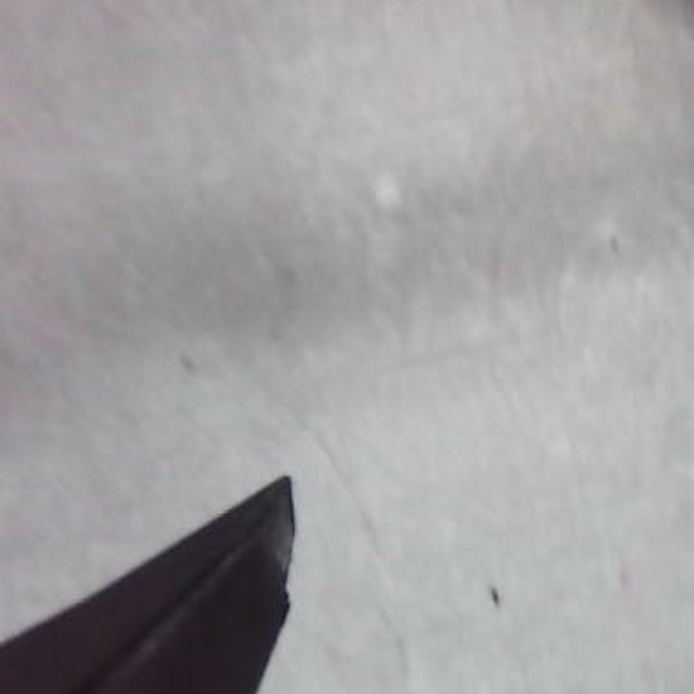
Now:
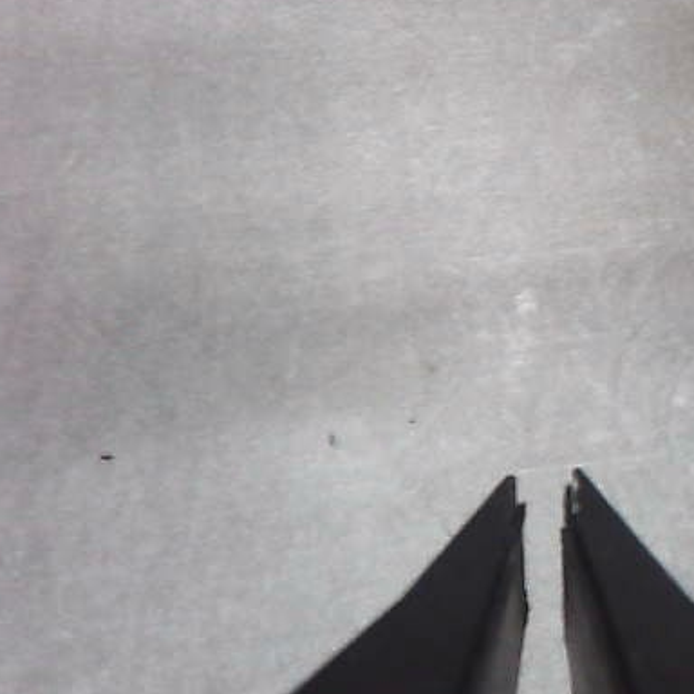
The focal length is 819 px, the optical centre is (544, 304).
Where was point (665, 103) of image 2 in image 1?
out of view
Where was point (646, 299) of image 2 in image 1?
[522, 171]
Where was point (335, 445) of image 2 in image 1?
[192, 369]
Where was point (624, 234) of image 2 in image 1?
[491, 100]
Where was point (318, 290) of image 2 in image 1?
[147, 200]
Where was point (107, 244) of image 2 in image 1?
out of view
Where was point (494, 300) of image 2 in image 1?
[349, 191]
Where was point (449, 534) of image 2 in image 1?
[325, 448]
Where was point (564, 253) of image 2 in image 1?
[425, 130]
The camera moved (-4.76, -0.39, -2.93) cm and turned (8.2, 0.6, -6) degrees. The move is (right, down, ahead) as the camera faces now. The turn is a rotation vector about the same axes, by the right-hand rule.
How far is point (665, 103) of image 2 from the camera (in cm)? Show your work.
In image 1: out of view, so can't triangulate
Depth by eye ≈ 33.9 cm
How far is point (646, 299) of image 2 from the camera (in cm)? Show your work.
In image 1: (522, 171)
Lens distortion: small
With the camera's turn undone = (522, 171) rotated by (-8.2, -0.6, 6) degrees = (522, 287)
Disparity in x = 522 - 646 = -124 px
Pixels from centre = 522 - 544 = -22 px
Depth = (focal length * move right - pixels from centre * move ahead) / disparity = (819 * (-4.76) - (-22) * (-2.93)) / (-124) = (-3898.44 - 64.46) / (-124) = -3962.9 / (-124) = 32.0 cm
